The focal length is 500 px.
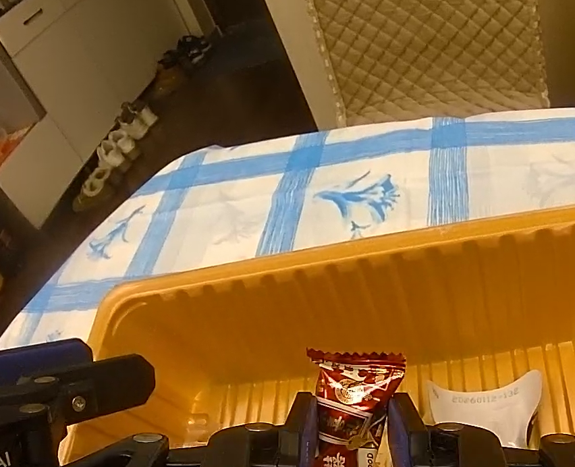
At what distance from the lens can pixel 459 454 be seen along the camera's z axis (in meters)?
0.080

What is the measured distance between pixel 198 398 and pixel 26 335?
206 millimetres

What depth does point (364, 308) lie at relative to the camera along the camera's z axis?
0.738 feet

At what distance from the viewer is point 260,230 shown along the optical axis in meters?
0.354

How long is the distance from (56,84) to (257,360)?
219.9 cm

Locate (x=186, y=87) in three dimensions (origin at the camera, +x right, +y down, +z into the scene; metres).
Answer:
(-0.559, -0.797, 2.644)

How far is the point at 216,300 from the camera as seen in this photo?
0.240 m

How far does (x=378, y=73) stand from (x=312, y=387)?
0.839m

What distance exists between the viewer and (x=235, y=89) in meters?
2.408

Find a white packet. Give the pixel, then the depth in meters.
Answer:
(487, 400), 0.199 meters

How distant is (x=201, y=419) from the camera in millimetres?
262

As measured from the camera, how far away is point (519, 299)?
0.205m

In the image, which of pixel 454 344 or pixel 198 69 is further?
pixel 198 69

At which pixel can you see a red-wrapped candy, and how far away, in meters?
(353,417), 0.134 meters

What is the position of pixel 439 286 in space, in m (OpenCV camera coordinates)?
(0.065, 0.022, 0.209)

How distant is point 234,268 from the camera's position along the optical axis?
0.236 m

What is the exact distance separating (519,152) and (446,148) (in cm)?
5.2

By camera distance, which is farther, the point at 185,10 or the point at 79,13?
the point at 185,10
